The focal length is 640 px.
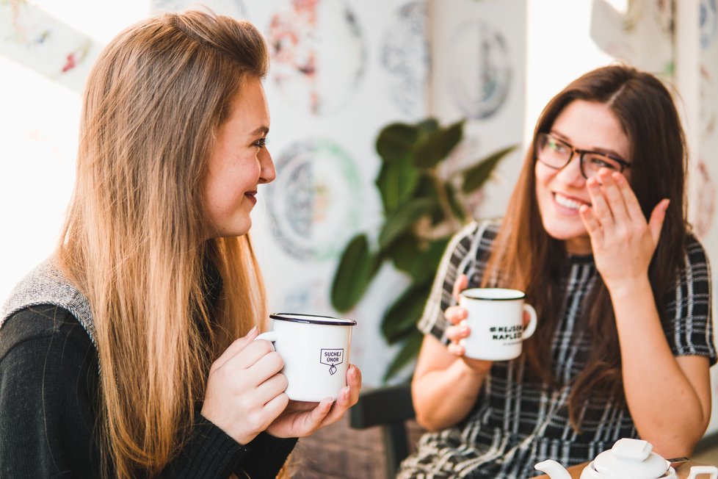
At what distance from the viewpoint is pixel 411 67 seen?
8.79 ft

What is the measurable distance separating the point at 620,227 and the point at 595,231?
4 cm

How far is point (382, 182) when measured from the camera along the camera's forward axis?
2.42 metres

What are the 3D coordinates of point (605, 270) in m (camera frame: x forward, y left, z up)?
(1.14, -0.44, -0.06)

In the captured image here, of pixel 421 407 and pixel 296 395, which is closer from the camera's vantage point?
pixel 296 395

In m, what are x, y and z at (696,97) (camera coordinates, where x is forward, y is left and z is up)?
(1.90, -1.00, 0.42)

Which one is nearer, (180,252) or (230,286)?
(180,252)

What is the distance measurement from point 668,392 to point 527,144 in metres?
1.48

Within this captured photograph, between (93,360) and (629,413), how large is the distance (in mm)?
994

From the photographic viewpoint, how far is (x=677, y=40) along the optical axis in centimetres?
200

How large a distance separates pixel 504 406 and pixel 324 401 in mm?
651

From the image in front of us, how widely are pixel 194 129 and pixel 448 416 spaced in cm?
81

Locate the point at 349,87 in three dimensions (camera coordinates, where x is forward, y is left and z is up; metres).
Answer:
(2.44, 0.04, 0.57)

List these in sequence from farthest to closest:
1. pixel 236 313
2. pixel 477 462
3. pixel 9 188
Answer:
pixel 9 188 > pixel 477 462 > pixel 236 313

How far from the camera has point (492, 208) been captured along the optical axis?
2645mm

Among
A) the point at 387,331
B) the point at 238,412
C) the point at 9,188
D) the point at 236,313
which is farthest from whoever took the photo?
the point at 387,331

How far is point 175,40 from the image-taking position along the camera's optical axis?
84cm

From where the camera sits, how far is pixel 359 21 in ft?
7.98

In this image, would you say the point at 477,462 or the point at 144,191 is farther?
the point at 477,462

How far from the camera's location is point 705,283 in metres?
1.25

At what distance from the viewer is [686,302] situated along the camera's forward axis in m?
1.22

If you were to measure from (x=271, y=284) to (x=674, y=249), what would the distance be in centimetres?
123

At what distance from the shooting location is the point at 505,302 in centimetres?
106
